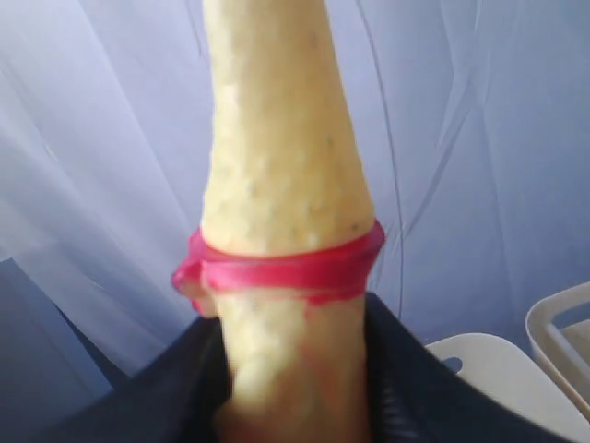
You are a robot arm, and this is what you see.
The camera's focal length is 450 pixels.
Q1. the camera and the spot at x=134, y=271 less than 0.9 m apart? Answer yes or no.
A1. Yes

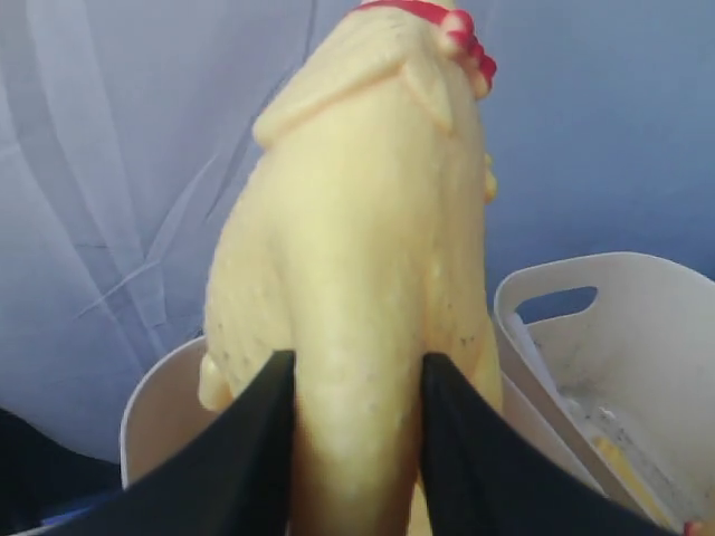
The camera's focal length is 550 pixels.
Q2. the camera and the spot at x=370, y=21 less than 0.3 m apart? Answer yes or no.
A2. Yes

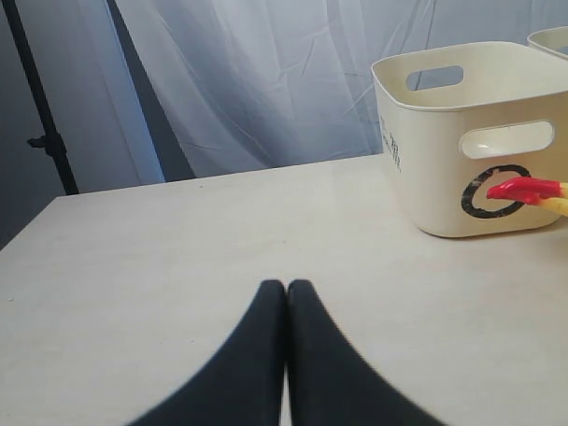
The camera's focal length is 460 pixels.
Q3. the camera and the spot at x=68, y=305 less than 0.2 m apart? Answer yes or no.
A3. No

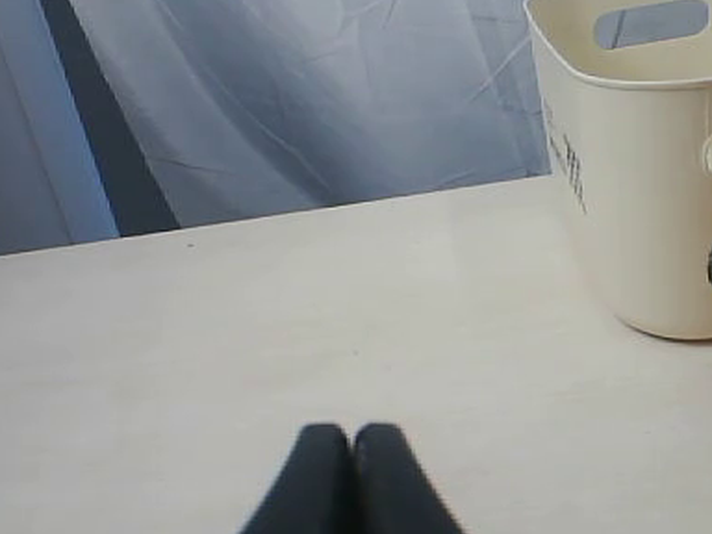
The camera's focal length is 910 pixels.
Q4. the camera and the spot at x=440, y=232 less than 1 m apart? Answer yes or no.
A4. Yes

